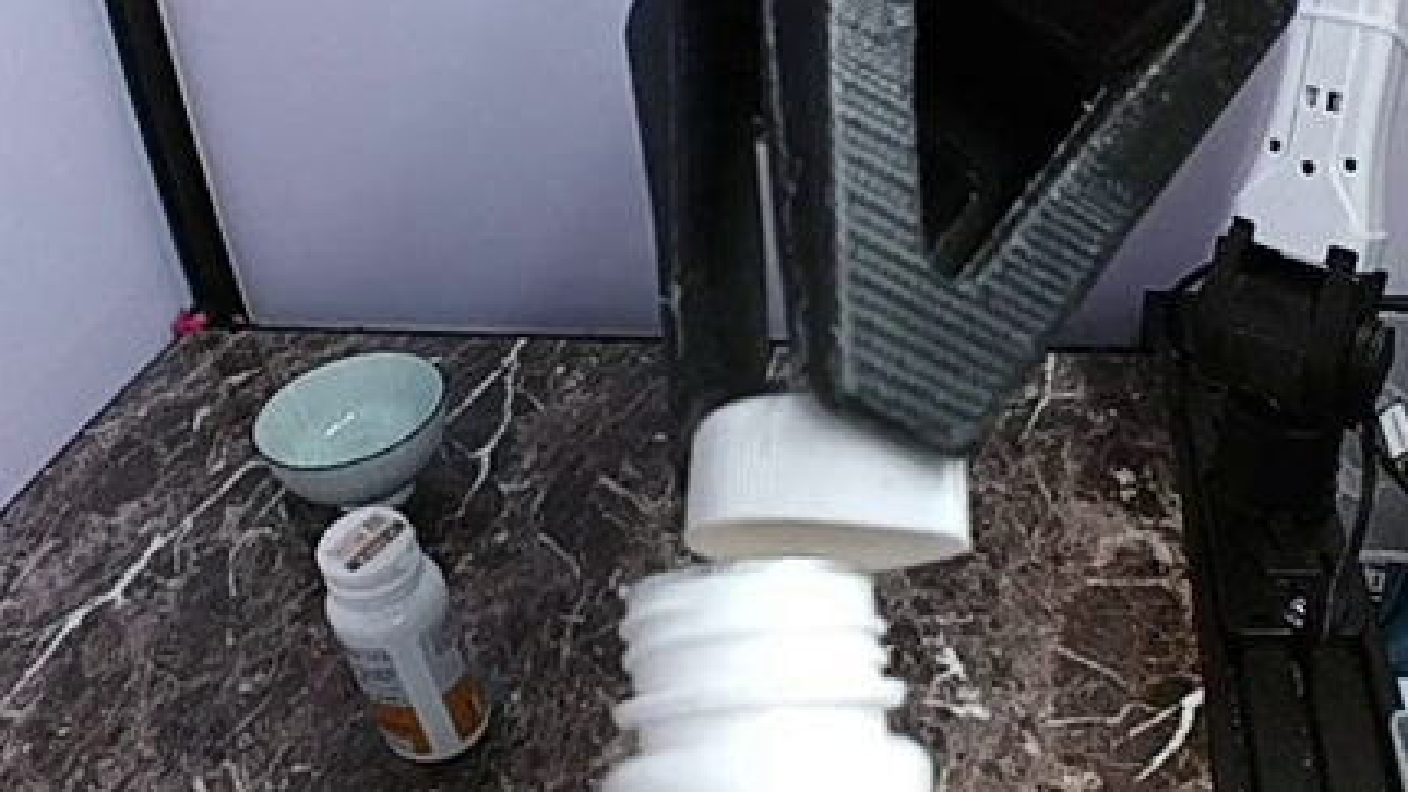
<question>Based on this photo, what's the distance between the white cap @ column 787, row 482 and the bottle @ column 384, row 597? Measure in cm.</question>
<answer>approximately 35.0 centimeters</answer>
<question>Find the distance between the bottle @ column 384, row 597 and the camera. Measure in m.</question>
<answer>approximately 0.402 meters</answer>
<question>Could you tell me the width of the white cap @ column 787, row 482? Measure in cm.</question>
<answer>approximately 1.2 centimeters</answer>
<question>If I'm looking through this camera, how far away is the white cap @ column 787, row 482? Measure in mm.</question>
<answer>approximately 93 millimeters</answer>
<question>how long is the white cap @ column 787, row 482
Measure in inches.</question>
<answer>approximately 1.0 inches</answer>
